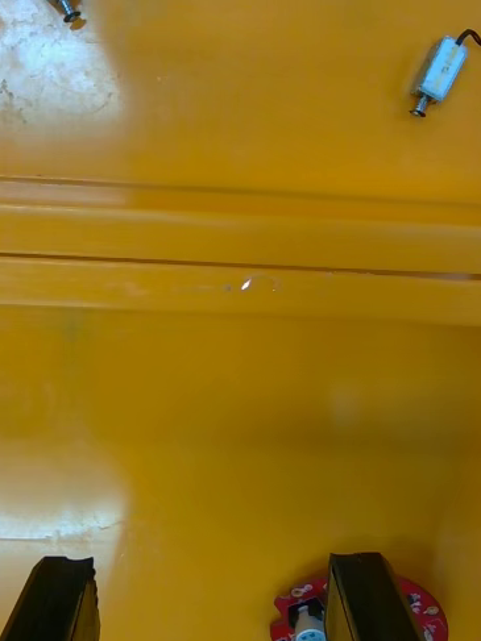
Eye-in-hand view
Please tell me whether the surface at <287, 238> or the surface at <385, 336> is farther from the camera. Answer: the surface at <385, 336>
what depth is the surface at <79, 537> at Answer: roughly 25.4 cm
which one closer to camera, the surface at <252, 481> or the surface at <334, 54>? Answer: the surface at <334, 54>
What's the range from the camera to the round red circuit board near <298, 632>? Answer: roughly 25.3 cm
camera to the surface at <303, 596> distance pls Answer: roughly 26.4 cm
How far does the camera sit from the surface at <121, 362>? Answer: roughly 23.0 cm
